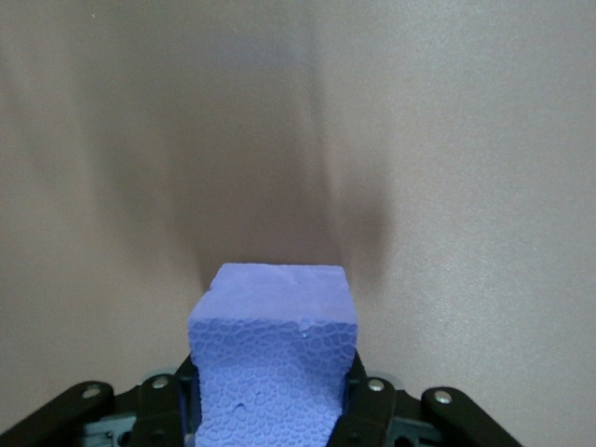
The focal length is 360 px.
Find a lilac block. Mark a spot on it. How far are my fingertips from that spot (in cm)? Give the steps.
Where the fingertips would meet: pixel (278, 363), depth ≈ 16.4 cm
Lilac block: pixel (274, 330), depth ≈ 12.0 cm
Ahead = object depth - fingertip depth = 12.0 - 16.4 = -4.4 cm
Right of the fingertips ≈ 0.1 cm
Down from the fingertips ≈ -2.8 cm
Distance = sqrt(ahead^2 + right^2 + down^2) = sqrt((-4.4)^2 + 0.1^2 + (-2.8)^2) = 5.2 cm
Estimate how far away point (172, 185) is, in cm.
17.7
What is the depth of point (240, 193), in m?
0.17
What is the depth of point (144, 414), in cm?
9.3
